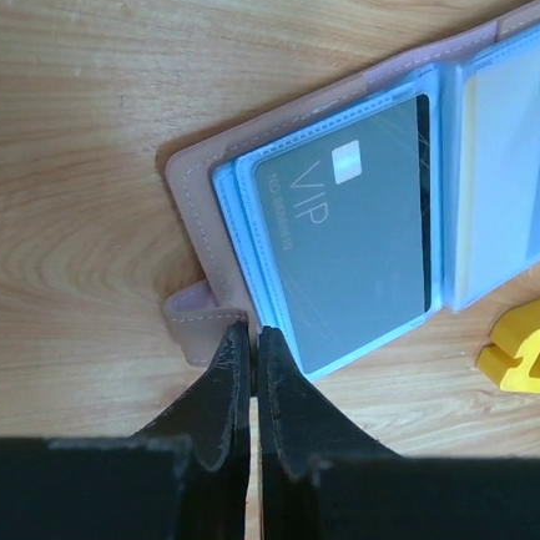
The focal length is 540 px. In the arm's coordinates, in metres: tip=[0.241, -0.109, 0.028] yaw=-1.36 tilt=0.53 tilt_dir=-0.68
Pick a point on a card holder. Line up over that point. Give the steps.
Card holder: pixel (520, 82)
Where the gripper would land: (232, 306)
Error right in the image ≈ 0.088 m
Error up in the image ≈ 0.060 m
Image right, in the arm's axes = (cos(yaw), sin(yaw)) = (cos(-1.36), sin(-1.36)) = (0.209, -0.978)
Image up, in the arm's axes = (-sin(yaw), cos(yaw)) = (0.978, 0.209)
Move = error right * image right + error up * image up = 0.088 * (0.209, -0.978) + 0.060 * (0.978, 0.209) = (0.077, -0.074) m
Target = tip + move = (0.241, -0.109) + (0.077, -0.074) = (0.318, -0.183) m
Length of the move = sqrt(0.077^2 + (-0.074)^2) = 0.107 m
Lined up before the move (within 0.02 m)? 0.107 >= 0.02, so no
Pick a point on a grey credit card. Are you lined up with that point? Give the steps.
Grey credit card: pixel (344, 183)
Where the gripper would land: (232, 306)
Error right in the image ≈ 0.031 m
Error up in the image ≈ 0.036 m
Image right, in the arm's axes = (cos(yaw), sin(yaw)) = (cos(-1.36), sin(-1.36)) = (0.209, -0.978)
Image up, in the arm's axes = (-sin(yaw), cos(yaw)) = (0.978, 0.209)
Move = error right * image right + error up * image up = 0.031 * (0.209, -0.978) + 0.036 * (0.978, 0.209) = (0.042, -0.023) m
Target = tip + move = (0.241, -0.109) + (0.042, -0.023) = (0.283, -0.132) m
Length of the move = sqrt(0.042^2 + (-0.023)^2) = 0.048 m
Lined up (within 0.02 m)? 0.048 >= 0.02, so no
